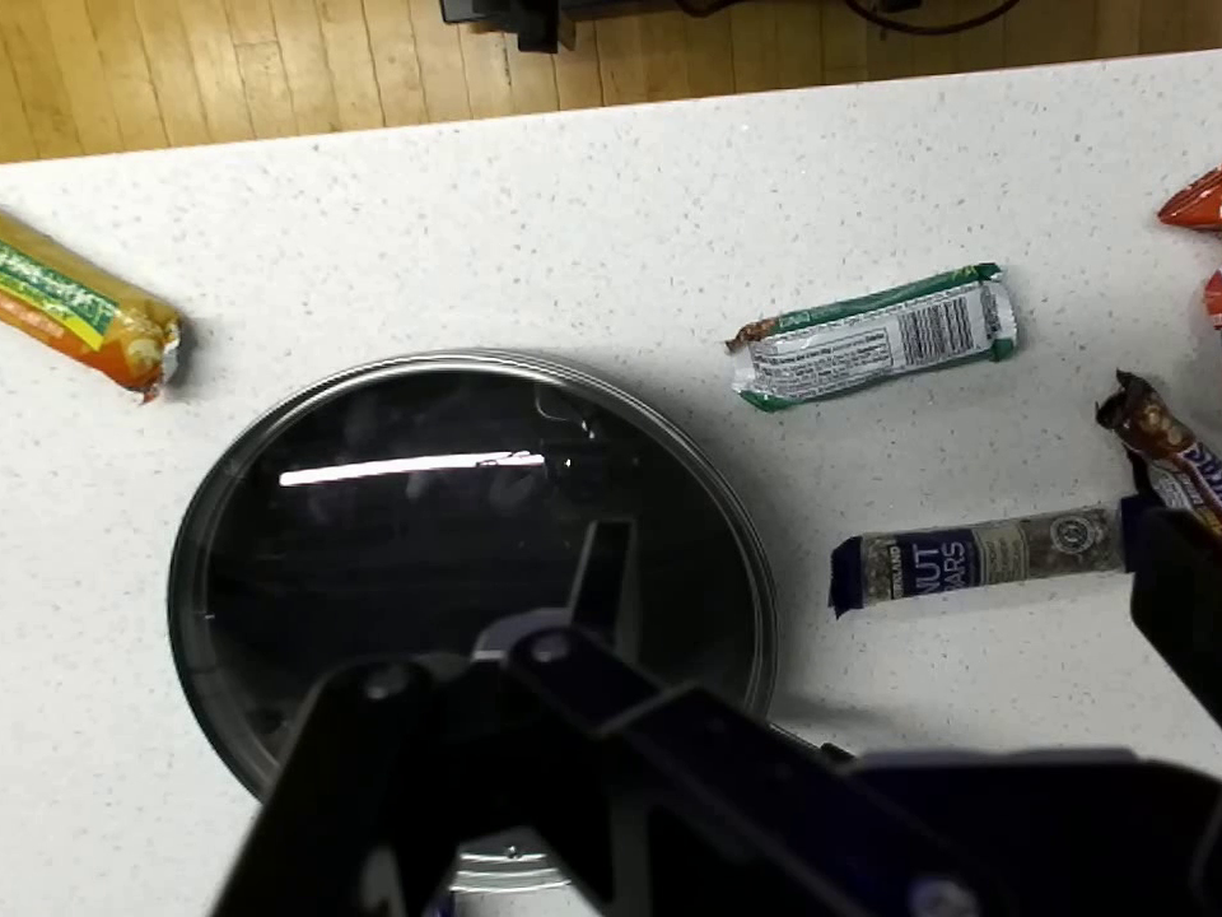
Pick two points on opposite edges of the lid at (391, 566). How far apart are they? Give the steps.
Physical span ≈ 26.4 cm
Opposite edges: (170, 604), (741, 508)
Span in pixels = √((741 - 170)² + (604 - 508)²) = 579 px
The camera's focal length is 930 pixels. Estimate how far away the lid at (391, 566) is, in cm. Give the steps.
Distance = focal length × physical span / span in pixels = 930 × 26.4 / 579 = 42.4 cm
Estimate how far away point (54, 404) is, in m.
0.456
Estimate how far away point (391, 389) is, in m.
0.438
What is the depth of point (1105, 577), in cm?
49.1
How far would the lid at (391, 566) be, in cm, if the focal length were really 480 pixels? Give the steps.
Distance = focal length × physical span / span in pixels = 480 × 26.4 / 579 = 21.9 cm
